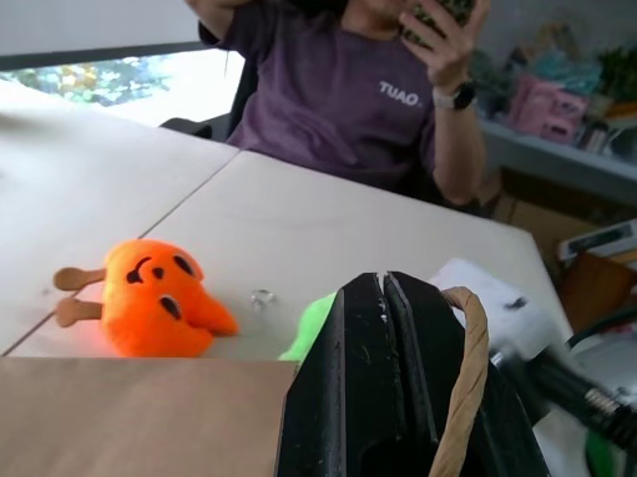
What distance separates point column 458, row 70 from the camera? In inches, please. Return JSON. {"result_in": 25.8}
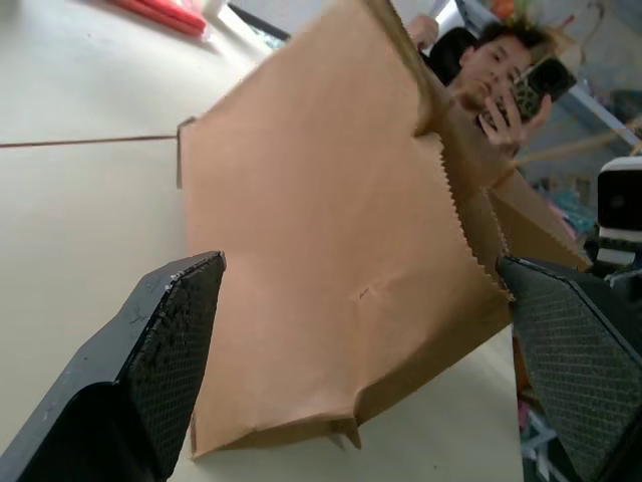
What distance separates point column 541, row 272 from the camera? In inches, please. Return JSON. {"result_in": 3.3}
